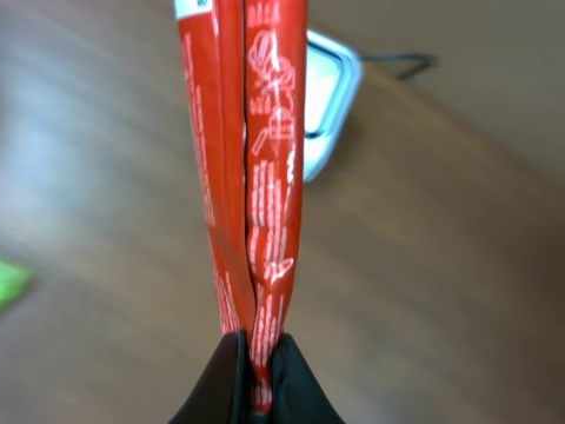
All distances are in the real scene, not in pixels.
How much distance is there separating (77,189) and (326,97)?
0.255 metres

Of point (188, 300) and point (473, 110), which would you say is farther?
point (473, 110)

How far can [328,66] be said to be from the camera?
356 mm

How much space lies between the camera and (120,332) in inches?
13.53

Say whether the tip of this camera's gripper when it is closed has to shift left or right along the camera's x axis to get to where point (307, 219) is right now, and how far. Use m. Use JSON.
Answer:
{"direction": "right", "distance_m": 0.032}

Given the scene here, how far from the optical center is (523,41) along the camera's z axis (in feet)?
1.183

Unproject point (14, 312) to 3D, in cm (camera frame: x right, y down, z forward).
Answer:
(-23.9, 9.0, 32.4)

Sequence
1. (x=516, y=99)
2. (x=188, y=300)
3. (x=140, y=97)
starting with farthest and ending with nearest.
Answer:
(x=516, y=99)
(x=140, y=97)
(x=188, y=300)

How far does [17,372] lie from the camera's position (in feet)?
1.037

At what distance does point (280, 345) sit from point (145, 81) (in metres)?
0.385

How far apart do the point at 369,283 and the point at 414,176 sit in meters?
0.140

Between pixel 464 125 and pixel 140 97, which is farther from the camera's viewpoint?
pixel 464 125

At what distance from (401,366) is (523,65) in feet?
1.066

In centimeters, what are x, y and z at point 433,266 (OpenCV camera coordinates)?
(17.0, 6.2, 44.1)

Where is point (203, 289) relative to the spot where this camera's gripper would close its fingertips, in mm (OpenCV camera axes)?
(-72, 41, 276)

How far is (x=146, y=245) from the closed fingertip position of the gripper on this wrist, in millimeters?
298

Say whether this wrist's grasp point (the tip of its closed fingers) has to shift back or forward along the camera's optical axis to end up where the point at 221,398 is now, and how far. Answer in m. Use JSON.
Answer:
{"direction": "back", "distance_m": 0.033}

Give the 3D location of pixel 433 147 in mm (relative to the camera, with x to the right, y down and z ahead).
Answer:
(182, -78, 472)

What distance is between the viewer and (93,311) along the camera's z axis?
1.120ft

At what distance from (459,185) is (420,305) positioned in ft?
0.506

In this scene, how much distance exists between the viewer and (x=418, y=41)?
41.6 centimetres

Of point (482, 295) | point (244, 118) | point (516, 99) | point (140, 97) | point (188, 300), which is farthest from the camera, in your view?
point (482, 295)

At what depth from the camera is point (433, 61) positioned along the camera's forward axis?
429mm

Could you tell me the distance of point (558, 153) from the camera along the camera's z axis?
458 millimetres

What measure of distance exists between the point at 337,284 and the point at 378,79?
25.4cm

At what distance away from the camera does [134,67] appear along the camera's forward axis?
0.397m

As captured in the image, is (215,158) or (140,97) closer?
(215,158)
